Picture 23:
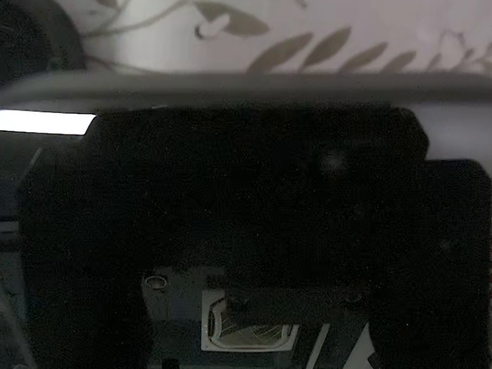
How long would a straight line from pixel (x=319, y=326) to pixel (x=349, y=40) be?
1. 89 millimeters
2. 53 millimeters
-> 2.
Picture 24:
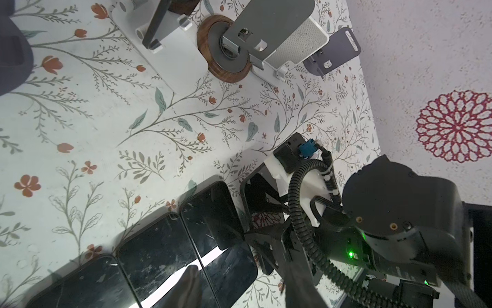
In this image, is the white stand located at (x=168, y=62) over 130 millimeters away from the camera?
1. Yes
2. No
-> 1.
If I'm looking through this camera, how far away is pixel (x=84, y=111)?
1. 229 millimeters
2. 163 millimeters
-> 1.
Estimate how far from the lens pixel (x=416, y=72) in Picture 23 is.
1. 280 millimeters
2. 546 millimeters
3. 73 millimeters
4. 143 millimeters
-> 3.
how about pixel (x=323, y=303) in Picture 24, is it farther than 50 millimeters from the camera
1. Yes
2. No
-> 1.
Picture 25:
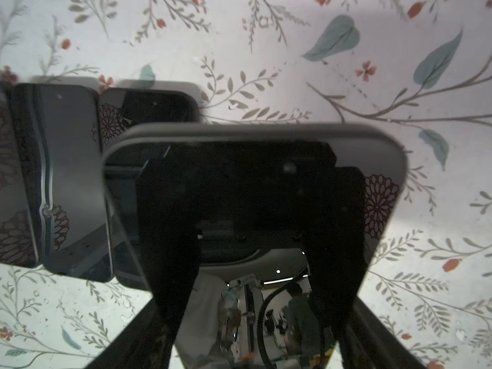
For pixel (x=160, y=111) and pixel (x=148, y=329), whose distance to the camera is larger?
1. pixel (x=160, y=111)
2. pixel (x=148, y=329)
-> 1.
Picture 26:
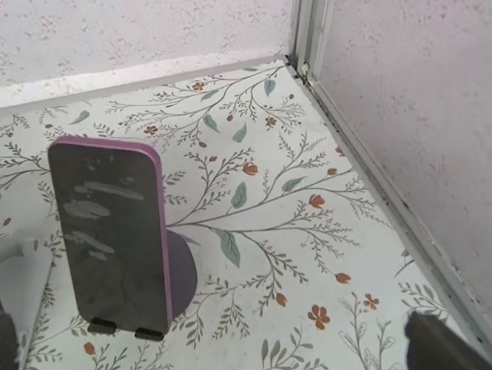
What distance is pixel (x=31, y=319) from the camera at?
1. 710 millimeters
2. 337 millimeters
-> 2.
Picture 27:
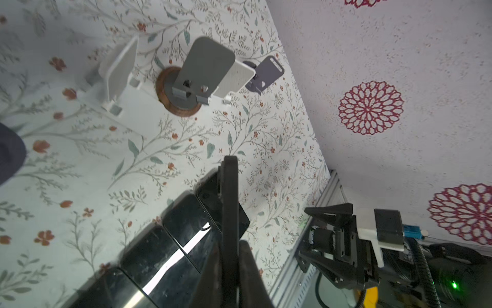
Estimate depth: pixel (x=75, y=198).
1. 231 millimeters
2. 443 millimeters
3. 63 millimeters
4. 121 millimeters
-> 1.
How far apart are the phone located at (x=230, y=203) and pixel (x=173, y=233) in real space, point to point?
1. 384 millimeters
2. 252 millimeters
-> 2.
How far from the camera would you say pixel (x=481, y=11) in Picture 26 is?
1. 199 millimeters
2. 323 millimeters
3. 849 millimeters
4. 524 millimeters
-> 2.
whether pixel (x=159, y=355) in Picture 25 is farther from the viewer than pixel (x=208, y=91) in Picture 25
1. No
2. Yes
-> 1.
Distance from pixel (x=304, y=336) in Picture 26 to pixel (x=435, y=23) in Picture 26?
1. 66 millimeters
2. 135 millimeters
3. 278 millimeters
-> 3.
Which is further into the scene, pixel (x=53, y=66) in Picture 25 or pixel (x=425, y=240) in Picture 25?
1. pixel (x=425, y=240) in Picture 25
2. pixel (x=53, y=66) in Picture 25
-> 2.
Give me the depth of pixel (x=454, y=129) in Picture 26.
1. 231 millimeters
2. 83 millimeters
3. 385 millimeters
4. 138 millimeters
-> 3.
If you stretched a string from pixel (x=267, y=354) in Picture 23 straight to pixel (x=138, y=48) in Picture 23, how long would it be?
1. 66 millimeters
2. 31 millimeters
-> 1.
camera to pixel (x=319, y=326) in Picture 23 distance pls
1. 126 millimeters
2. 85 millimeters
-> 2.
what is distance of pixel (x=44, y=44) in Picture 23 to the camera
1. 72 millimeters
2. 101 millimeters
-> 1.
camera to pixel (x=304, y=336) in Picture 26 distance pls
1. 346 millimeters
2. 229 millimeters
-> 1.
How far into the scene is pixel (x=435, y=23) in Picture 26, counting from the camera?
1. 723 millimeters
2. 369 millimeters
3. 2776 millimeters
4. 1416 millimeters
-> 2.
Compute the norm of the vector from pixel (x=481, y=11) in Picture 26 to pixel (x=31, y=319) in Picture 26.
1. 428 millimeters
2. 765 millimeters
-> 1.
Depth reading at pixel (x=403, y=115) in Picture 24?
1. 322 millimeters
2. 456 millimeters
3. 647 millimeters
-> 3.
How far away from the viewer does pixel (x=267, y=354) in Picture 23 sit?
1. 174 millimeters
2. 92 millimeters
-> 2.
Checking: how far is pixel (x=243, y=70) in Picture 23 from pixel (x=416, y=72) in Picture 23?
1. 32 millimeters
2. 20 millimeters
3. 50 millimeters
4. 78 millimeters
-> 1.
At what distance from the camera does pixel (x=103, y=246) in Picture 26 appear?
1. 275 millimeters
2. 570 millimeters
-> 1.
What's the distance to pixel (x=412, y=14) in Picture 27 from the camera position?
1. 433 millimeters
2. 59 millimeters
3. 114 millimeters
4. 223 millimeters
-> 1.
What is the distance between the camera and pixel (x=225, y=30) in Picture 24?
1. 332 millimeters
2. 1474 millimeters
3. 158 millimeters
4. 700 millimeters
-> 1.
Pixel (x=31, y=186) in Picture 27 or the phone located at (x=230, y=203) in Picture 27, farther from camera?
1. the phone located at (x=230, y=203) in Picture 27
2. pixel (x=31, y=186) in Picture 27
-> 2.
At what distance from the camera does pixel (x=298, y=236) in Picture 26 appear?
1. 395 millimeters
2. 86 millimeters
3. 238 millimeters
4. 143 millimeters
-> 1.
